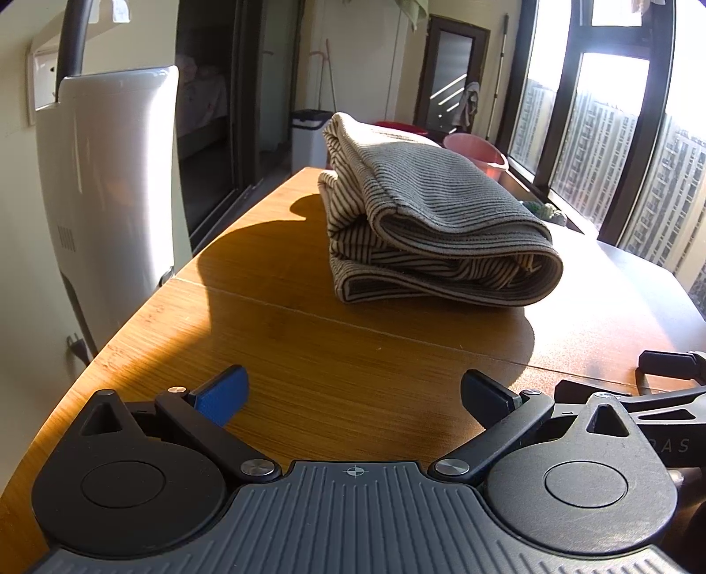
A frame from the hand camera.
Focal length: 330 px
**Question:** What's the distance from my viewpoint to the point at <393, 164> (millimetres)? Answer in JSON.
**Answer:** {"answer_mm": 212}

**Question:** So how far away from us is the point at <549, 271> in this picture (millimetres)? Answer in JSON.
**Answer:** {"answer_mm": 219}

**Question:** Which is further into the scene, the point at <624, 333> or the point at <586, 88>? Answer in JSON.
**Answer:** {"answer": "point at <586, 88>"}

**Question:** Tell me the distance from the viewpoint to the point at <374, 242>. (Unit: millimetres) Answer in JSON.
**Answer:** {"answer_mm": 212}

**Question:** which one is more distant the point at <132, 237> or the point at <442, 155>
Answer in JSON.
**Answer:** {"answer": "point at <442, 155>"}

